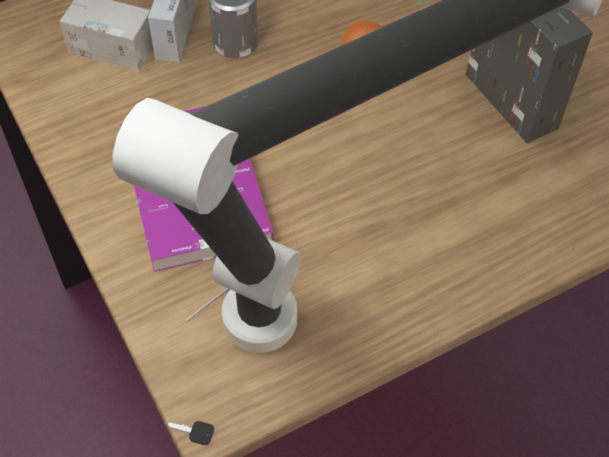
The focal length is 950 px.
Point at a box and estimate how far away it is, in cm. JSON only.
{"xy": [108, 32], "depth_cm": 146.2}
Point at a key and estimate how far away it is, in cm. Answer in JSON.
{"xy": [197, 432], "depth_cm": 117.2}
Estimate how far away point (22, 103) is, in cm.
147.3
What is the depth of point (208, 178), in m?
0.779
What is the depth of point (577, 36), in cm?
128.1
